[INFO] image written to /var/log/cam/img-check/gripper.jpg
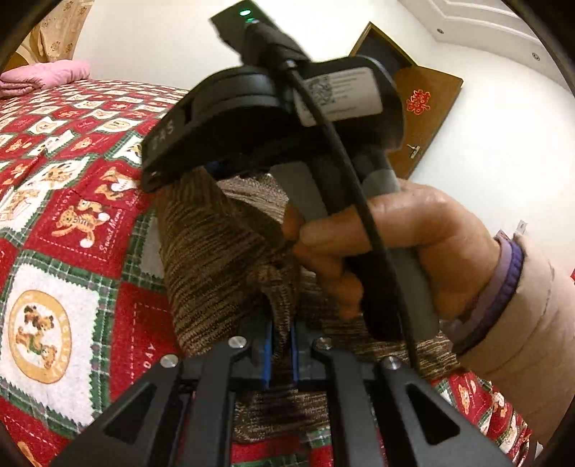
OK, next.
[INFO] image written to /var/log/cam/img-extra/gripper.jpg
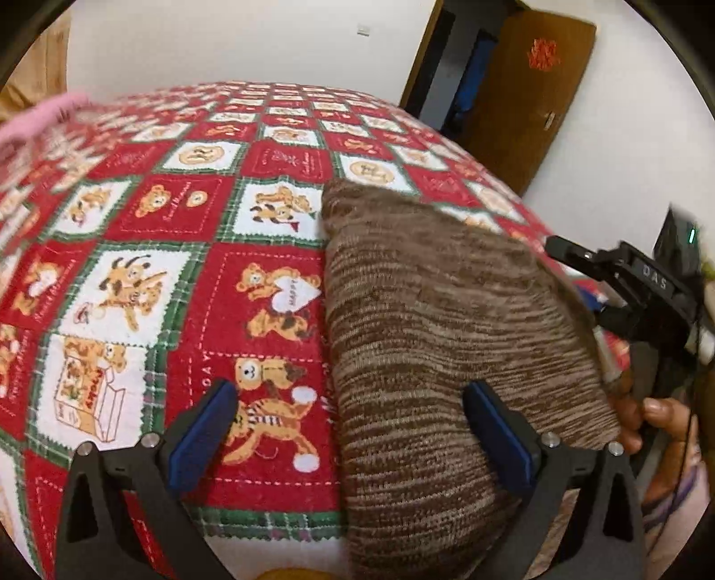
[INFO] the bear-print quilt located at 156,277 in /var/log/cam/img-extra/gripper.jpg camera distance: 5 in
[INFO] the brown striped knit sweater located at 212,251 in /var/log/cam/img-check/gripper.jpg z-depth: 5 in
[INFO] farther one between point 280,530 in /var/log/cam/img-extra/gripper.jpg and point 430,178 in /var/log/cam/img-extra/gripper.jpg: point 430,178 in /var/log/cam/img-extra/gripper.jpg
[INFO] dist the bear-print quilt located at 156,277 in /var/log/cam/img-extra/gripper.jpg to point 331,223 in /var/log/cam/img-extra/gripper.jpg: 4 in
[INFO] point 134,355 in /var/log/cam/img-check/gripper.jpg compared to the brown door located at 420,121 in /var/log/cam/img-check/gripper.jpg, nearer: point 134,355 in /var/log/cam/img-check/gripper.jpg
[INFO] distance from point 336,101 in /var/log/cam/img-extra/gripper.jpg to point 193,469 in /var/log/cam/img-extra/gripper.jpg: 29 in
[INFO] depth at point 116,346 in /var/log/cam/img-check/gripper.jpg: 3 in
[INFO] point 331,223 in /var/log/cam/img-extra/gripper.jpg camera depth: 6 in
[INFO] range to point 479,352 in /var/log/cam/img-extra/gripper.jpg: 4 in
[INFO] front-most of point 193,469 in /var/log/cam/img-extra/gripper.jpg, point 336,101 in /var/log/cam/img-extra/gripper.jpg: point 193,469 in /var/log/cam/img-extra/gripper.jpg
